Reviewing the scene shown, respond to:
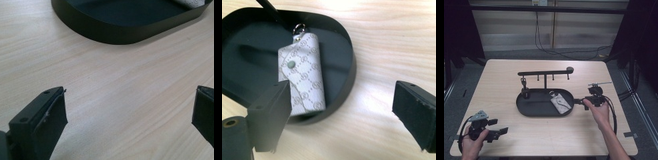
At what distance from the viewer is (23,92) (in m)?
0.15

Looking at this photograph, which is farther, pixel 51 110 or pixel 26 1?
pixel 26 1

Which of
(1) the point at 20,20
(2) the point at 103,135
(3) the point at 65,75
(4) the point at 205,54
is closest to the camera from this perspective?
(2) the point at 103,135

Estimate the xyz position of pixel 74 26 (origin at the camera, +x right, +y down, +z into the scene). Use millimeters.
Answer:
(-37, -61, 200)

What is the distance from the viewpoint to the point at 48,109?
7.7 cm

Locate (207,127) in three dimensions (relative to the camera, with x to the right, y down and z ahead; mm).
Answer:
(50, 24, 81)

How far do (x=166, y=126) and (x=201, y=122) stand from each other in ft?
0.27

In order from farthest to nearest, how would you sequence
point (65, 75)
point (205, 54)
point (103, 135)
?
point (205, 54), point (65, 75), point (103, 135)

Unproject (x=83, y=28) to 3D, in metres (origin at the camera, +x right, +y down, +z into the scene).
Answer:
(-0.026, -0.058, 0.195)

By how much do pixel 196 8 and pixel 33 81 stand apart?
0.820ft

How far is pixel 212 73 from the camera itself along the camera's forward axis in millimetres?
227

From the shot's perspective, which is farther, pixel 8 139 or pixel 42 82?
pixel 42 82

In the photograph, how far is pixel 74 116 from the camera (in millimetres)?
150

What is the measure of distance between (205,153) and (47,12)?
0.23m

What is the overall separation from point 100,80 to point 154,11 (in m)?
0.16

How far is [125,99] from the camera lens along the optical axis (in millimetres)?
172

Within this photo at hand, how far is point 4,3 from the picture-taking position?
0.20 meters

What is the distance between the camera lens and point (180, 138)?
0.16m

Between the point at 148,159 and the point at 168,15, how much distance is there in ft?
0.74

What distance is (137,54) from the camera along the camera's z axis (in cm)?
21.0

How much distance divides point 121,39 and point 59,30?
0.236ft

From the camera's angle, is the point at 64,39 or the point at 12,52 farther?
the point at 64,39

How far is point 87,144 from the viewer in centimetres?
13.9
